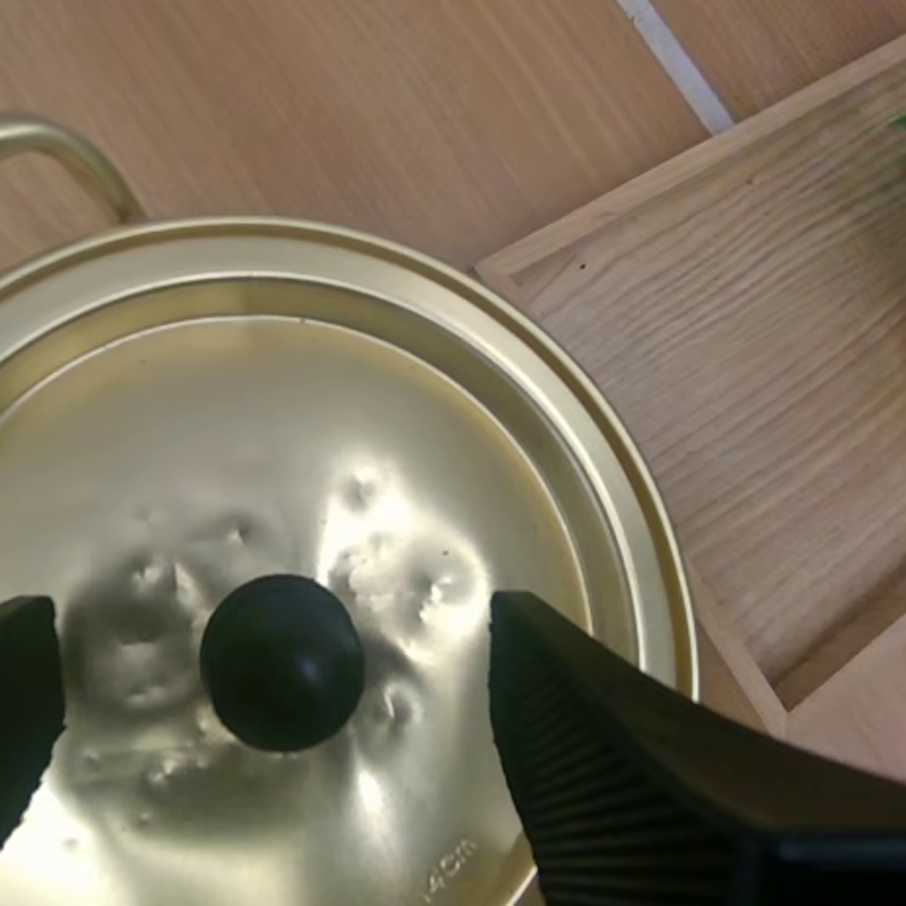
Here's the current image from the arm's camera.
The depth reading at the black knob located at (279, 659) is eleven centimetres.
